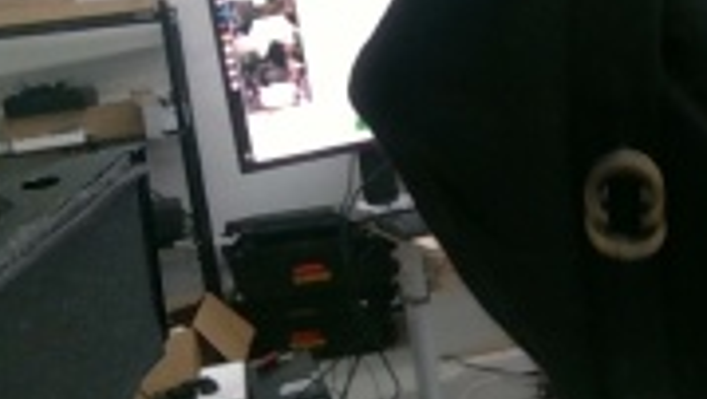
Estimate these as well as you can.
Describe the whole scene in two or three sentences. The blurry, tilted view shows a cluttered workspace with a lit monitor near the top and two black cases with orange marks stacked below it. A large dark object with a pale ring on it fills much of the right side. Shelving, a grey surface and an open cardboard box are on the left.
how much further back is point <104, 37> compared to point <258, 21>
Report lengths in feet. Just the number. 4.7
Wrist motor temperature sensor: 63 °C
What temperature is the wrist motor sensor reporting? The wrist motor sensor is reporting 63 °C.
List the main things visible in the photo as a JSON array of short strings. ["monitor", "stacked black cases", "cardboard box", "shelf", "cables", "large dark object with a pale ring"]
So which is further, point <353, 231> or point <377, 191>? point <353, 231>
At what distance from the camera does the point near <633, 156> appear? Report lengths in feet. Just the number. 0.6
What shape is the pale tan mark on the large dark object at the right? A rounded ring
